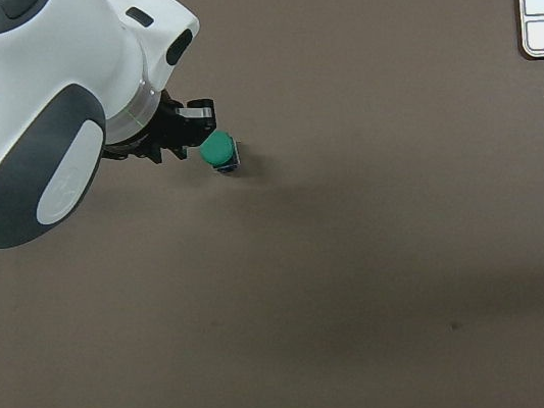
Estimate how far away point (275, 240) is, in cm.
84.6
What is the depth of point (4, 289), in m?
0.83
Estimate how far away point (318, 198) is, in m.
0.85
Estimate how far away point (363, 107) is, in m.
0.86
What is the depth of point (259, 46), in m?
0.87
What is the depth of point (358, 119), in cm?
85.5
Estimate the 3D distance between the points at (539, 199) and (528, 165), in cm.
4.3
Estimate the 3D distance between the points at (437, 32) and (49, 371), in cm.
62.2
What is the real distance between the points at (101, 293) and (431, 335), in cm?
39.9
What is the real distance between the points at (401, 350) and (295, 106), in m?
0.32
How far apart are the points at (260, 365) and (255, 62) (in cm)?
36.8
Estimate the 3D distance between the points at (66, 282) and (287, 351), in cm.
27.7
